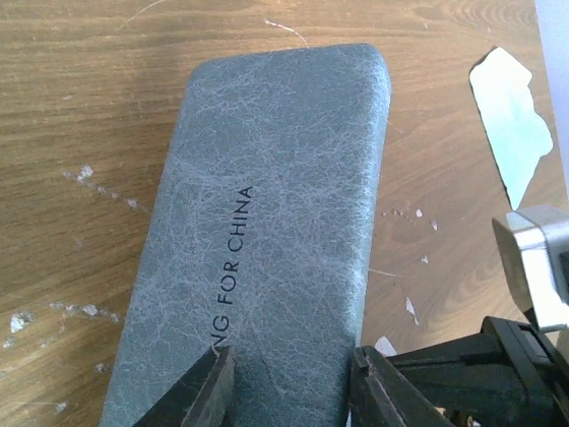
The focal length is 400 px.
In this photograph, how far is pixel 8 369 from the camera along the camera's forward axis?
115 millimetres

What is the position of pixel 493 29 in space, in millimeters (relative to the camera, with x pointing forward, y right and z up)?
(378, 198, 174)

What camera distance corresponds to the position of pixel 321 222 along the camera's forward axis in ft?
0.33

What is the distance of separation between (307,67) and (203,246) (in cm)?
5.9

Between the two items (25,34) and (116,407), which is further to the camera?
(25,34)

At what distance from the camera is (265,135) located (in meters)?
0.11

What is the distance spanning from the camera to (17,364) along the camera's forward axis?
116 mm

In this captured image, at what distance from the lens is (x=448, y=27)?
316mm

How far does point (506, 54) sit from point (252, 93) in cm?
37.4

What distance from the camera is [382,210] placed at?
23.9cm

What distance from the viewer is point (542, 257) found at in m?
0.14

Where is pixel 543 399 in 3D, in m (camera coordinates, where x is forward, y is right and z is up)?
(0.139, 0.094, -0.067)

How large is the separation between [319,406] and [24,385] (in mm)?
91

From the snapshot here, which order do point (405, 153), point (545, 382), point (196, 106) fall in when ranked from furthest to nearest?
point (405, 153) > point (545, 382) > point (196, 106)

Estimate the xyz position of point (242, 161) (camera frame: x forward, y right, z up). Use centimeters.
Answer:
(11.2, -1.2, 1.5)

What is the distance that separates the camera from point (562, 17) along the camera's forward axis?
1.656 feet

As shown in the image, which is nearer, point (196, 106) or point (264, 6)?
point (196, 106)

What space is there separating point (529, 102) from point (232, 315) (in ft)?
1.47

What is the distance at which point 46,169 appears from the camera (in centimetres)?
12.6

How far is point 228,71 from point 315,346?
0.09 m

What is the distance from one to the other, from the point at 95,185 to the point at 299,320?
3.40 inches

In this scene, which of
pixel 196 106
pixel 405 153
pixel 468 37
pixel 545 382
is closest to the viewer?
pixel 196 106

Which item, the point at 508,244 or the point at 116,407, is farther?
the point at 508,244
